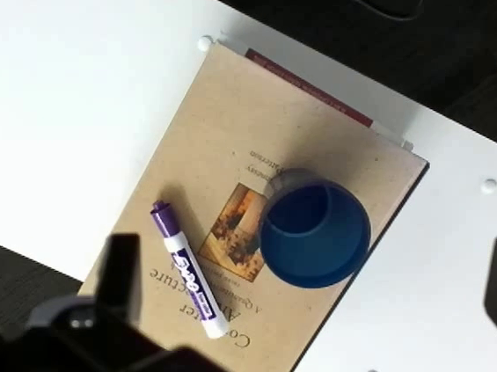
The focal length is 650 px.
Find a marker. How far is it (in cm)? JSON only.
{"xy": [213, 319], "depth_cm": 52.0}
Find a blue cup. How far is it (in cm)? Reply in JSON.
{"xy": [315, 229], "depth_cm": 51.3}
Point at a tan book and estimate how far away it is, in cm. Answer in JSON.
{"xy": [252, 128], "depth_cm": 49.9}
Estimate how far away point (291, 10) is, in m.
1.165
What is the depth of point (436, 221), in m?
0.619
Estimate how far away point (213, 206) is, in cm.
51.5
